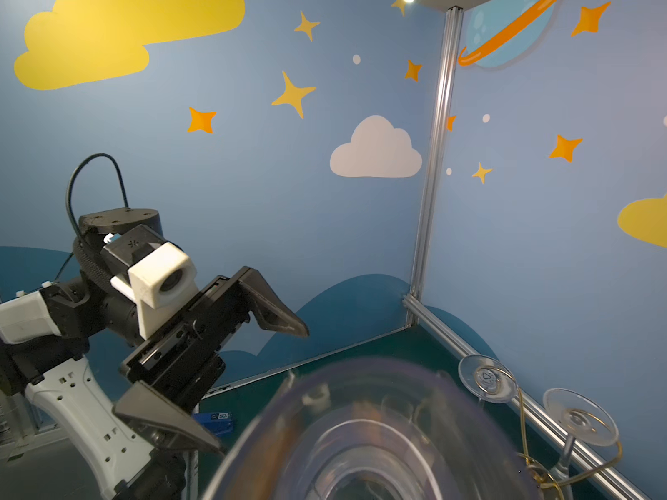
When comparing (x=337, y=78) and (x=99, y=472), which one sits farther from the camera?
(x=337, y=78)

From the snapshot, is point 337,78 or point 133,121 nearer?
point 133,121

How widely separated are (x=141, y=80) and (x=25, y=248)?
0.367 m

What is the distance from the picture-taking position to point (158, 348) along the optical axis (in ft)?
0.773

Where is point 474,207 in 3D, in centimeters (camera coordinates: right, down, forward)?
(39.8, -11.2, 75.0)

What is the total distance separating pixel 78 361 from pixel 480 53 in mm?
1024

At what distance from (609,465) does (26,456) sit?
41.72 inches

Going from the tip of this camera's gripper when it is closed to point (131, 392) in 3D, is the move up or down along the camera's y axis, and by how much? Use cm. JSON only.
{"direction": "down", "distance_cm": 4.7}

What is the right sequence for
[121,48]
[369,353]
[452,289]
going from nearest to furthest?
[121,48] < [452,289] < [369,353]

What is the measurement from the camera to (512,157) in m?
0.635

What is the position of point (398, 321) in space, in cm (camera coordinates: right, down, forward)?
(24.7, 24.5, 104.1)

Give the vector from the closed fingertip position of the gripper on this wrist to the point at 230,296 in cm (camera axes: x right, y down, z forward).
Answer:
(-10.8, -0.4, 18.7)

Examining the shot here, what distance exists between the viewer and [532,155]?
59.1 cm

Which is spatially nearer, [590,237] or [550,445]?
[550,445]

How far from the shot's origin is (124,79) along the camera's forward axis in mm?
545

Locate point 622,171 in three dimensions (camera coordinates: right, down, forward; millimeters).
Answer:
(520, -131, 451)

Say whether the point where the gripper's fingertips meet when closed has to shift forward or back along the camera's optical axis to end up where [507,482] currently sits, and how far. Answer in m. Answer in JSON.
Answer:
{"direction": "back", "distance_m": 0.017}

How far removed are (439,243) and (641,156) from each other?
1.694ft

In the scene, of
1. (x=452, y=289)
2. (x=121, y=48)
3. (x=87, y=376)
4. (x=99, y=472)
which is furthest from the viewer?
(x=452, y=289)

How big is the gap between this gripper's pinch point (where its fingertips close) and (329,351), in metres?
0.906

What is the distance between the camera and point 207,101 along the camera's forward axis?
604mm

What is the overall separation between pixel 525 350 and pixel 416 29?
825 millimetres

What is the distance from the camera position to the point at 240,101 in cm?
62.5

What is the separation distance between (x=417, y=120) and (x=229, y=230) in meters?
0.598

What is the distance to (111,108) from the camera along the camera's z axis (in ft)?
1.817

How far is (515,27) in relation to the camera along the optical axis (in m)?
0.587

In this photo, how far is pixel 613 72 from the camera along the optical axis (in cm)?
44.2
